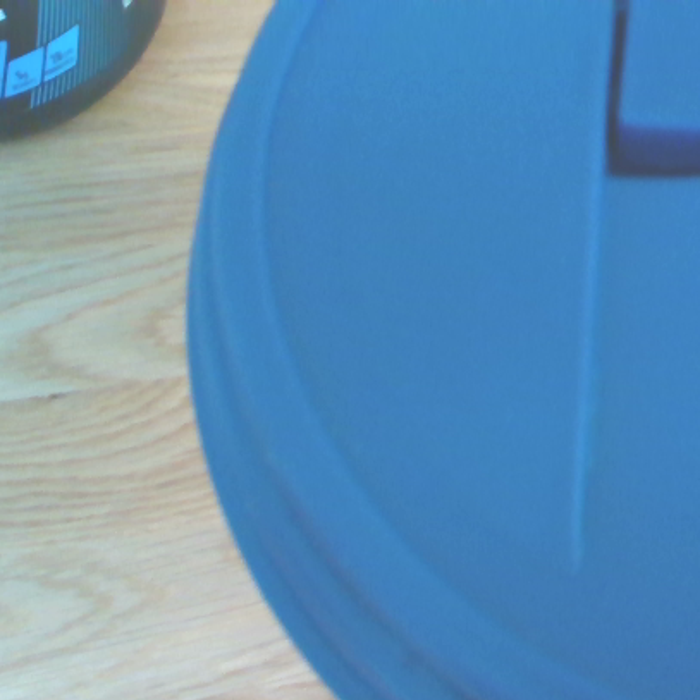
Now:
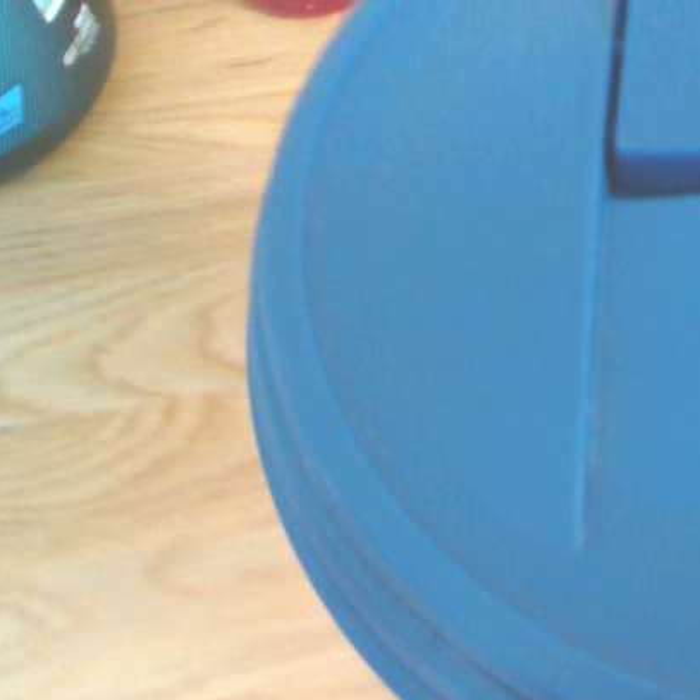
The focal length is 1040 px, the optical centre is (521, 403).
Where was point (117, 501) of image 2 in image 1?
[185, 476]
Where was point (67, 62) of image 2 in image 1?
[126, 5]
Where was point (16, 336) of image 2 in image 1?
[66, 296]
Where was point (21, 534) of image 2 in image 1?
[80, 508]
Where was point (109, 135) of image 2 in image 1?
[159, 85]
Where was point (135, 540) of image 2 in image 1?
[206, 518]
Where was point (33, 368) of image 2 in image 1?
[86, 332]
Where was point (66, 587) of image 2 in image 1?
[132, 566]
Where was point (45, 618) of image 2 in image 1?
[110, 599]
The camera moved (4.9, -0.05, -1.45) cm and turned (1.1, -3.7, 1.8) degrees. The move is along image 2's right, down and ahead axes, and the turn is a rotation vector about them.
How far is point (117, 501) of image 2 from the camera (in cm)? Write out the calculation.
Match in image 1: (185, 476)
Lens distortion: small
With the camera's turn undone = (185, 476) rotated by (-1.1, 3.7, -1.8) degrees = (260, 504)
Disparity in x = 260 - 117 = 143 px
Pixels from centre = 260 - 521 = -261 px
Depth = (focal length × move right - pixels from centre × move ahead) / disparity = (1040 × 4.9 - (-261) × (-1.45)) / 143 = (5096 - 378.45) / 143 = 4717.55 / 143 = 33.0 cm
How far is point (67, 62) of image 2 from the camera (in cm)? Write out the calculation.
Match in image 1: (126, 5)
Lens distortion: small
With the camera's turn undone = (126, 5) rotated by (-1.1, 3.7, -1.8) degrees = (192, 47)
Disparity in x = 192 - 67 = 125 px
Pixels from centre = 192 - 521 = -329 px
Depth = (focal length × move right - pixels from centre × move ahead) / disparity = (1040 × 4.9 - (-329) × (-1.45)) / 125 = (5096 - 477.05) / 125 = 4618.95 / 125 = 37.0 cm
